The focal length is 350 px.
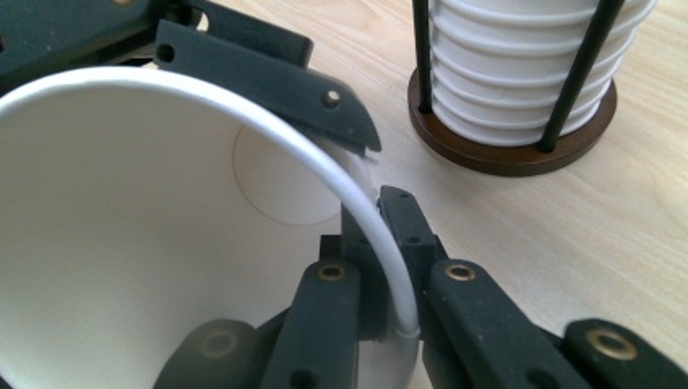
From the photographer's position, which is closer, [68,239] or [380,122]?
[68,239]

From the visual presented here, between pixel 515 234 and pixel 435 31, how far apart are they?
0.326 ft

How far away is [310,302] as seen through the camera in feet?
0.204

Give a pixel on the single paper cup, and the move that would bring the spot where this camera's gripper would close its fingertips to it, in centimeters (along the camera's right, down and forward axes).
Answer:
[122,243], offset (-8.0, 0.9, 0.0)

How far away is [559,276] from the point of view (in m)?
0.150

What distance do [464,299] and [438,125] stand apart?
144 millimetres

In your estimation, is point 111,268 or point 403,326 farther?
point 111,268

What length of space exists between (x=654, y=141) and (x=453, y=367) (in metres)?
0.185

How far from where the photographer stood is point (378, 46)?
0.838ft

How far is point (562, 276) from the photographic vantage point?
0.493 ft

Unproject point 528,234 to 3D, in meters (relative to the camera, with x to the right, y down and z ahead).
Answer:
(0.086, 0.019, 0.163)

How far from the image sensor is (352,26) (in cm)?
27.4

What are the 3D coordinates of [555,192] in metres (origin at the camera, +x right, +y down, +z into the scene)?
(0.103, -0.001, 0.171)

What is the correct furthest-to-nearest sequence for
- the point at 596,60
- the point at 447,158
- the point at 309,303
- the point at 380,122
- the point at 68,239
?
the point at 380,122 → the point at 447,158 → the point at 596,60 → the point at 68,239 → the point at 309,303

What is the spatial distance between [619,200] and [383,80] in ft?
0.484

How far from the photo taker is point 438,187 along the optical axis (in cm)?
18.4

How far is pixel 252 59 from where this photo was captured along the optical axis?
0.076 meters

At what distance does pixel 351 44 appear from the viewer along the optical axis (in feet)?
0.860
